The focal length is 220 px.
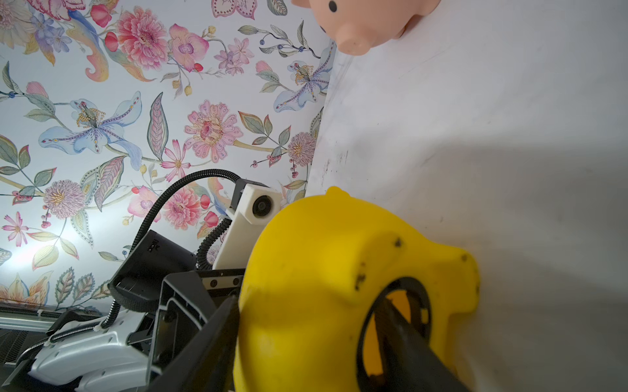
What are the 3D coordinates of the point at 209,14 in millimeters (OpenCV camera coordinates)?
(-251, -420, 569)

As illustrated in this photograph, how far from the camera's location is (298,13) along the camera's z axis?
59.9 cm

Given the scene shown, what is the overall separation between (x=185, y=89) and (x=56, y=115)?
318 millimetres

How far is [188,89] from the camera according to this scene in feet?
1.915

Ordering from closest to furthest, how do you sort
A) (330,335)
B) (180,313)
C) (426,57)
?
(330,335), (180,313), (426,57)

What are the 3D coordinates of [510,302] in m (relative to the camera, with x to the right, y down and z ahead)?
(0.076, 0.040, 0.082)

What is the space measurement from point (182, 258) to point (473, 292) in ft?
0.789

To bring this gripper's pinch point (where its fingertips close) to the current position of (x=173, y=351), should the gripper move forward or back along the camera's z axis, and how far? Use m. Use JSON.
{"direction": "forward", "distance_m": 0.037}

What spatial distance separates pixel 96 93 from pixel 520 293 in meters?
0.812

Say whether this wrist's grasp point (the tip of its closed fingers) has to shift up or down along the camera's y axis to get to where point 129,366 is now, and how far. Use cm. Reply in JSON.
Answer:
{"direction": "down", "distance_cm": 12.8}

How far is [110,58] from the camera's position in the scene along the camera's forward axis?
546 millimetres

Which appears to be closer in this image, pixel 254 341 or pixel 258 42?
pixel 254 341

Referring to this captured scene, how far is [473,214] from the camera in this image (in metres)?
0.101

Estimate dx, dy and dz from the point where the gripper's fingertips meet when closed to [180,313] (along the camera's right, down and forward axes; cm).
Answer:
(-7.8, 2.1, 3.9)

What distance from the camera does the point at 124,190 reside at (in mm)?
600

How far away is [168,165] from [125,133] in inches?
4.98

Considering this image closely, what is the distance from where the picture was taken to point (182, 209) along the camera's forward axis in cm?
63.1

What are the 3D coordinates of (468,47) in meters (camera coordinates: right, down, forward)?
(0.090, -0.073, 0.121)

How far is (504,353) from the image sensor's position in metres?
0.081

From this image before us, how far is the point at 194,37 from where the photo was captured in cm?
57.0

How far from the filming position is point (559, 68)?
0.078m

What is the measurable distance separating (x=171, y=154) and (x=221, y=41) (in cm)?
31.1

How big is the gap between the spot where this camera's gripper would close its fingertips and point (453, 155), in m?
0.105

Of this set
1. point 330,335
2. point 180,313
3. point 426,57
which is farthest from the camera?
point 426,57

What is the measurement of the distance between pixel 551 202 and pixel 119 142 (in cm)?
77.4

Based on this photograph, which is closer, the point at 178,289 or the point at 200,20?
the point at 178,289
